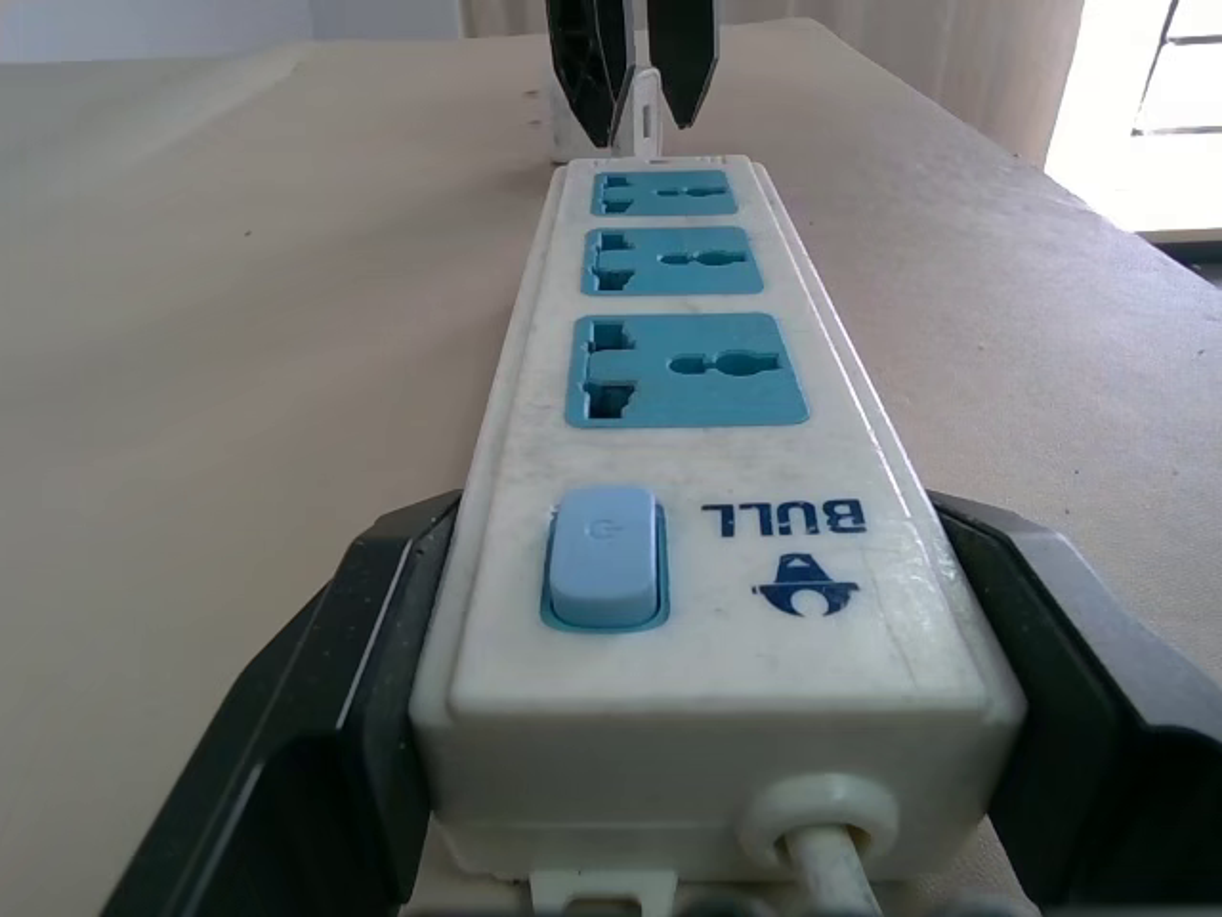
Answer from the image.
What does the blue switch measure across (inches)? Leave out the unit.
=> 0.4
